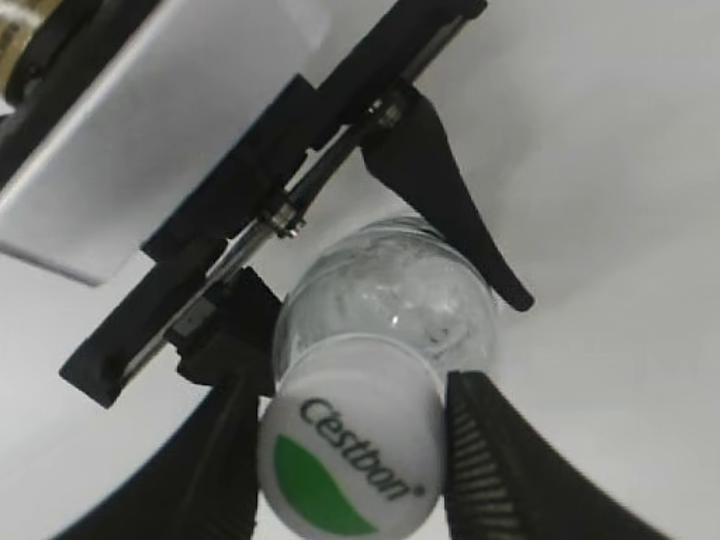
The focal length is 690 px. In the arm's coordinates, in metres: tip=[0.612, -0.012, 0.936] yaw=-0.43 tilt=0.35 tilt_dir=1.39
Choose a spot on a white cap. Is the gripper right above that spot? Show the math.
White cap: at (350, 461)
Going straight down, the gripper lands at: (354, 426)
Error right in the image ≈ -0.001 m
Error up in the image ≈ -0.004 m
Image right, in the arm's axes = (cos(yaw), sin(yaw)) = (cos(-0.43), sin(-0.43)) = (0.909, -0.417)
Image up, in the arm's axes = (-sin(yaw), cos(yaw)) = (0.417, 0.909)
Move = error right × image right + error up × image up = -0.001 × (0.909, -0.417) + (-0.004) × (0.417, 0.909) = (-0.003, -0.003) m
Target = tip + move = (0.612, -0.012) + (-0.003, -0.003) = (0.609, -0.015) m
Length of the move = √((-0.003)² + (-0.003)²) = 0.004 m
Lined up (within 0.02 m)? 0.004 < 0.02, so yes
